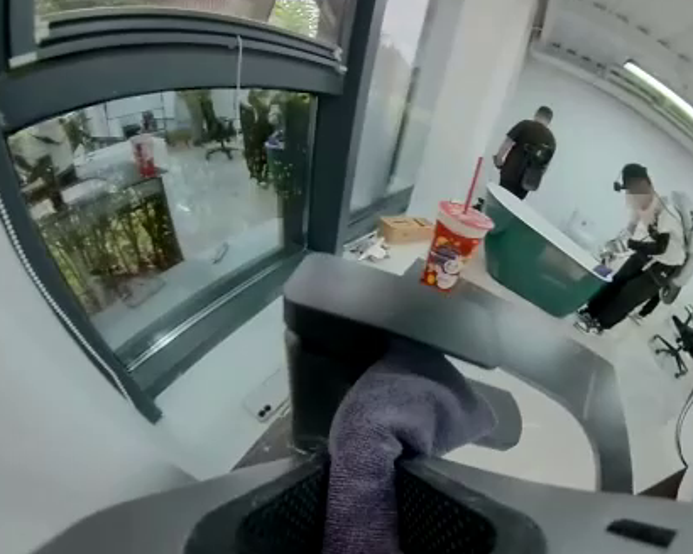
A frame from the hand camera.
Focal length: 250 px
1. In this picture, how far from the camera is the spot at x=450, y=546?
approx. 1.9 inches
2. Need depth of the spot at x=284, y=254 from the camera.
approx. 38.3 inches
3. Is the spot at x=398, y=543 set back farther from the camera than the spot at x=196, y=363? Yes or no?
no
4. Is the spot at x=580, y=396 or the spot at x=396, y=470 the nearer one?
the spot at x=396, y=470
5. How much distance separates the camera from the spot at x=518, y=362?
approx. 13.2 inches
